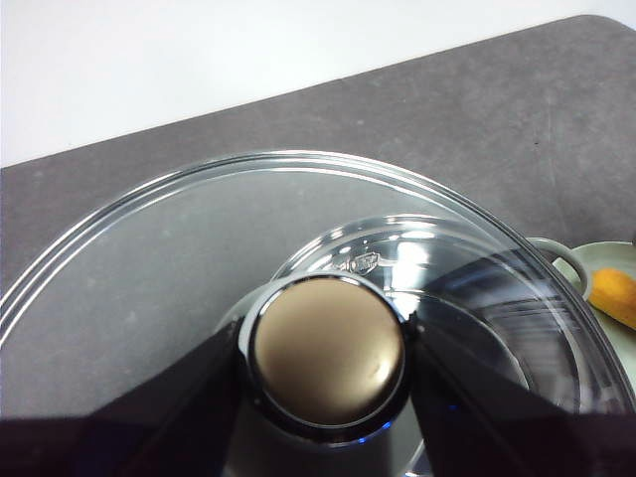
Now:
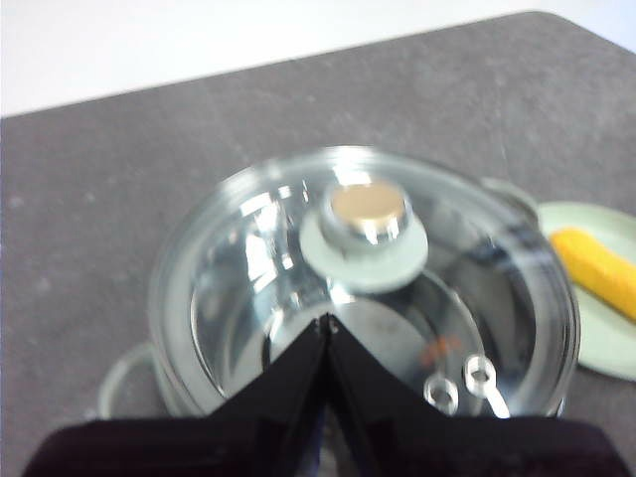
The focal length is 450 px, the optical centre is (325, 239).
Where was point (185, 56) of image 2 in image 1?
[241, 85]
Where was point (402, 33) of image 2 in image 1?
[450, 46]
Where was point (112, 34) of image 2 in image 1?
[176, 70]
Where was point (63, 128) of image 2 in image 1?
[134, 159]
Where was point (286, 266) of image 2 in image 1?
hidden
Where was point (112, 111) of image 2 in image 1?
[177, 141]
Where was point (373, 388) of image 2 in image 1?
on the gripper
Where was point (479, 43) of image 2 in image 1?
[528, 54]
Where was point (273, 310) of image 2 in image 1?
hidden
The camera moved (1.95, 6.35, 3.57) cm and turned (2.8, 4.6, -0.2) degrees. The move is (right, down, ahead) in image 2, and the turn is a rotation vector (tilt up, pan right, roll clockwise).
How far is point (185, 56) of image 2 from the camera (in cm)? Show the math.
Same point in image 1: (241, 85)
Lens distortion: small
Without the rotation = (241, 85) rotated by (-2.8, -4.6, 0.2) degrees = (205, 106)
Disparity in y = 106 - 56 = 50 px
Pixels from centre = 106 - 239 = -133 px
Depth = (focal length × move down - pixels from centre × move ahead) / disparity = (450 × 6.35 - (-133) × 3.57) / 50 = (2857.5 - (-474.81)) / 50 = 3332.31 / 50 = 66.6 cm
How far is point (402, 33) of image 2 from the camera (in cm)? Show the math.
Same point in image 1: (450, 46)
Lens distortion: small
Without the rotation = (450, 46) rotated by (-2.8, -4.6, 0.2) degrees = (410, 75)
Disparity in y = 75 - 33 = 42 px
Pixels from centre = 75 - 239 = -164 px
Depth = (focal length × move down - pixels from centre × move ahead) / disparity = (450 × 6.35 - (-164) × 3.57) / 42 = (2857.5 - (-585.48)) / 42 = 3442.98 / 42 = 82.0 cm
